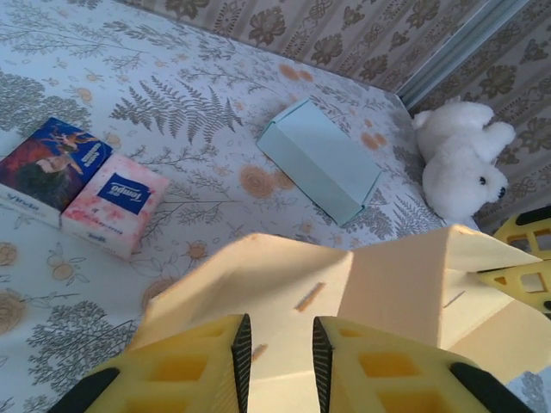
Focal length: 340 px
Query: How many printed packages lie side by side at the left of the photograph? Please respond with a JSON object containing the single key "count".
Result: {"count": 2}
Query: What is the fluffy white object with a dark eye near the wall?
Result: A stuffed toy animal
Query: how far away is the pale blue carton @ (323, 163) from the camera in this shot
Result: roughly 40.1 cm
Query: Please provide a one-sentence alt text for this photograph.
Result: A yellow gripper is positioned near an open cream-coloured container on a surface with a botanical print.
